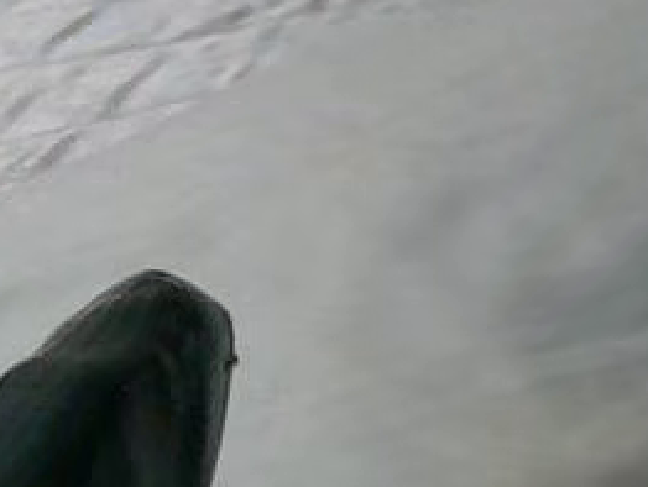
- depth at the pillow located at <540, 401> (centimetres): 22
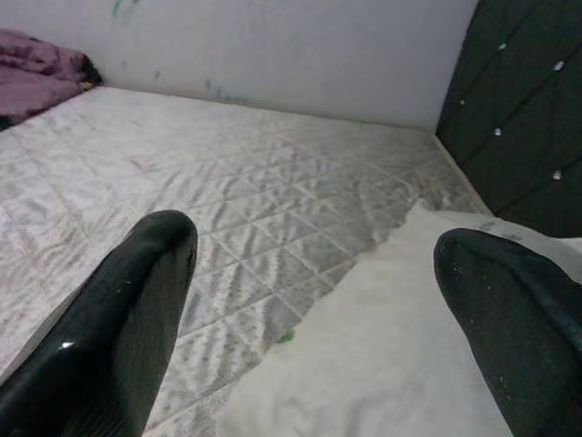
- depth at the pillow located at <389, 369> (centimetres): 37
